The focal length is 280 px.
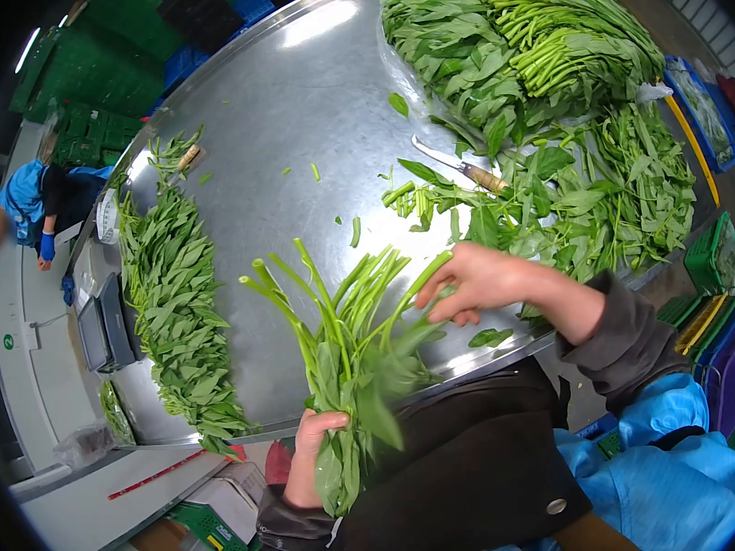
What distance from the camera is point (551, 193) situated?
41.0 centimetres

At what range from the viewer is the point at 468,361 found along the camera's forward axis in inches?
17.74

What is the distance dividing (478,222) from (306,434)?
40.4 cm

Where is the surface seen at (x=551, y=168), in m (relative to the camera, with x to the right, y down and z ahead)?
(0.327, -0.196, 0.405)

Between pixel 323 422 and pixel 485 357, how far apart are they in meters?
0.298

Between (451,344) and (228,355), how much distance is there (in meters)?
0.493

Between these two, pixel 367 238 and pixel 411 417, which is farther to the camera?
pixel 367 238

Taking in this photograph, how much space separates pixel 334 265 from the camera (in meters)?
0.518

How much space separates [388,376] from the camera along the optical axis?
29.4 cm

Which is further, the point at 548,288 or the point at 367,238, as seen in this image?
the point at 367,238

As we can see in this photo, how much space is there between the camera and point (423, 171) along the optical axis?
0.470m

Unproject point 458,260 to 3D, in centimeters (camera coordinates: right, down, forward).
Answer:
(8.8, -1.5, 26.4)

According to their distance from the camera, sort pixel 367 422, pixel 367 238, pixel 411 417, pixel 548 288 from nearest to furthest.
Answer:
pixel 548 288 → pixel 367 422 → pixel 411 417 → pixel 367 238

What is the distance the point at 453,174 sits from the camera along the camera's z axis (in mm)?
471

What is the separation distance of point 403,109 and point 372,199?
0.663 ft

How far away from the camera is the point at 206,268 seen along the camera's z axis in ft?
1.985

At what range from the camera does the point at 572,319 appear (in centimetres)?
21.3

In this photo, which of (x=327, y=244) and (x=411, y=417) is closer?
(x=411, y=417)

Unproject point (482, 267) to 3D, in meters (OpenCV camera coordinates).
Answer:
(0.104, -0.007, 0.243)

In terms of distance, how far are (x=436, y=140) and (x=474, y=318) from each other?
360 mm

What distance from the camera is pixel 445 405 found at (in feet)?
1.211

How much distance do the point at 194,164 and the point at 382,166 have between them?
54.2 cm

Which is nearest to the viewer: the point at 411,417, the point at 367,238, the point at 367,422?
the point at 367,422
